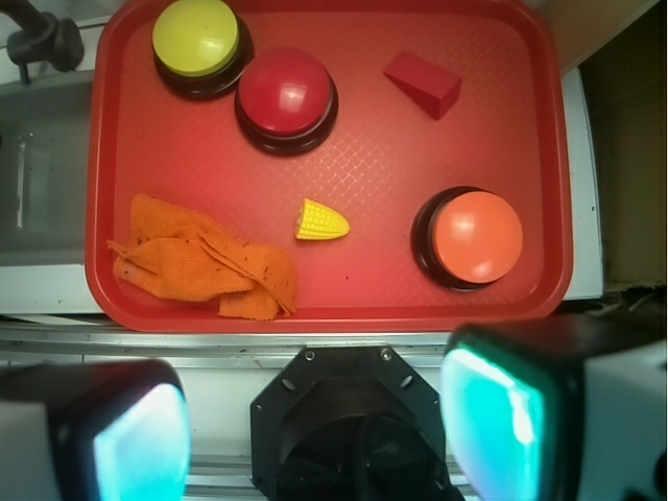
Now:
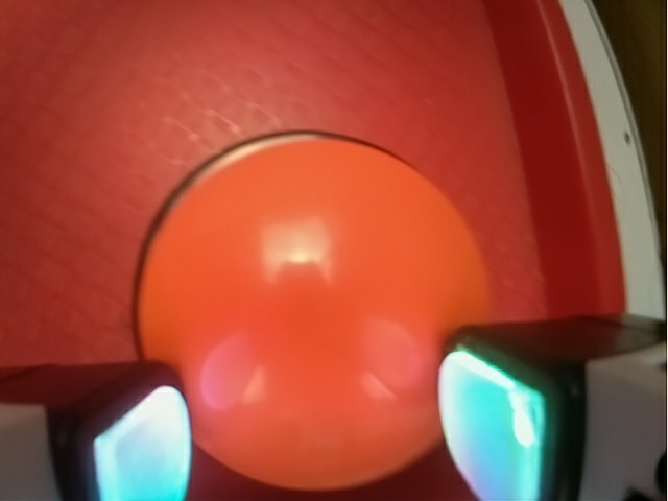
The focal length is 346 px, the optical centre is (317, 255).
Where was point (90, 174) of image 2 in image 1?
[402, 188]
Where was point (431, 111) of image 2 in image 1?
[514, 183]
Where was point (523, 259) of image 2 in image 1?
[541, 240]
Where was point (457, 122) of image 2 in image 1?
[523, 188]
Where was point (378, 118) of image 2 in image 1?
[494, 183]
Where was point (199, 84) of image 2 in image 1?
[439, 164]
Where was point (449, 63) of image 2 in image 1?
[523, 166]
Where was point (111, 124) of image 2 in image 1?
[410, 173]
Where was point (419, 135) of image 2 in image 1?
[508, 190]
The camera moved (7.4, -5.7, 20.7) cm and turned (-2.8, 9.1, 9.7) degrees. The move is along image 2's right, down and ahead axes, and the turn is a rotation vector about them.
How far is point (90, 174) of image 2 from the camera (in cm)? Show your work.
In image 1: (402, 188)
Lens distortion: too large to triangulate
Depth by eye ~ 8.8 cm
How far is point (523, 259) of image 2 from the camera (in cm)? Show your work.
In image 1: (541, 240)
Lens distortion: too large to triangulate
Depth by eye ~ 10.8 cm
